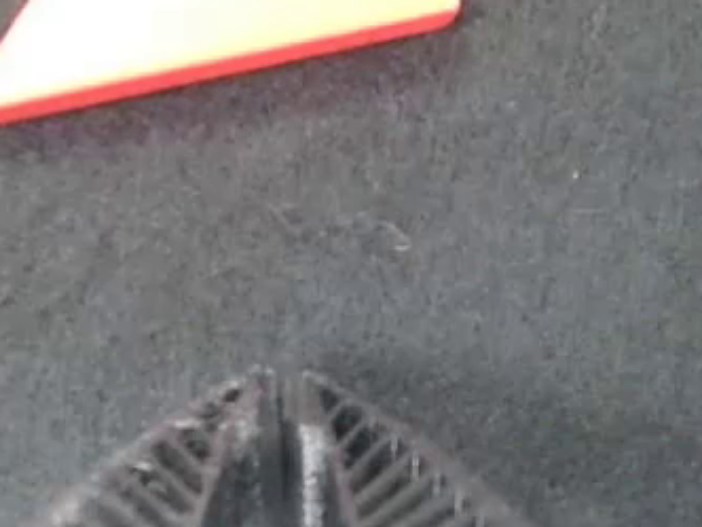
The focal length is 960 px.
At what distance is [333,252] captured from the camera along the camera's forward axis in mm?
134

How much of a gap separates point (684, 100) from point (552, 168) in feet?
0.073

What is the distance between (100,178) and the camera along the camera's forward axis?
130 millimetres

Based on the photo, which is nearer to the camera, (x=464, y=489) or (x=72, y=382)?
(x=464, y=489)

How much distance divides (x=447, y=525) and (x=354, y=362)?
1.59 inches

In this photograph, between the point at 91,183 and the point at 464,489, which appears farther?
the point at 91,183

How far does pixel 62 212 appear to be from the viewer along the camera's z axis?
0.425 feet

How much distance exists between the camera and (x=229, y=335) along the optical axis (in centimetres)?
13.1

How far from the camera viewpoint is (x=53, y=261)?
12.9cm

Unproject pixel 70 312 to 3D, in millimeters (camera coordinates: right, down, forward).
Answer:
(-38, 7, 129)

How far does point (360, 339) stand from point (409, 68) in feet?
0.128

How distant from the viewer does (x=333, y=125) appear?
0.135m

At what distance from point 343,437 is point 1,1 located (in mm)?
75

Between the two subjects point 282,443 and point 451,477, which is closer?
point 451,477

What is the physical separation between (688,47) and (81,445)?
103 millimetres

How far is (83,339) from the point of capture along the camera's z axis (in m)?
0.129

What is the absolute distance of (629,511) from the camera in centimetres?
13.8

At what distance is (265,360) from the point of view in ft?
0.433

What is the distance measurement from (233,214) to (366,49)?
0.099 ft

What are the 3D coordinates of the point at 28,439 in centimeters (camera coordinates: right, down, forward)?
(-4.3, 2.3, 12.7)

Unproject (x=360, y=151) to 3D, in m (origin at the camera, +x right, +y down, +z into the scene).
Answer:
(0.001, -0.016, 0.135)
